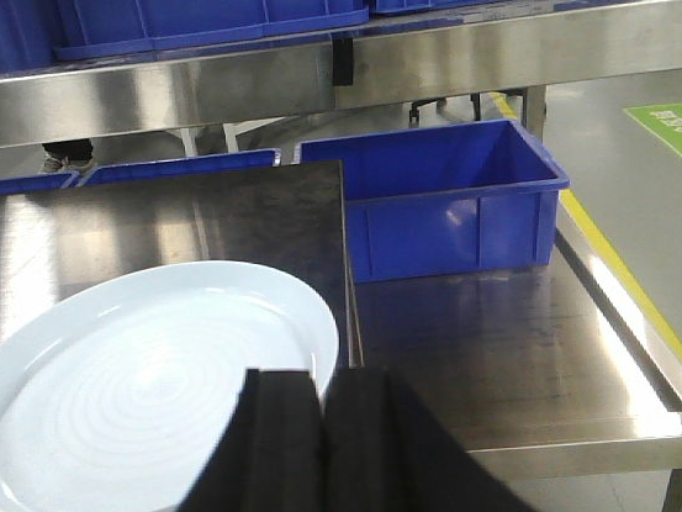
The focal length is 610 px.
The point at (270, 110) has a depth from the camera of 21.2 inches.
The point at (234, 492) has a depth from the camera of 3.3 inches.
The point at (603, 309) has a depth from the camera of 39.0 inches.
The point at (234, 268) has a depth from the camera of 14.5 inches.
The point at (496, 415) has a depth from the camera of 32.7 inches.
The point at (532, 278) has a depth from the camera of 43.7 inches.
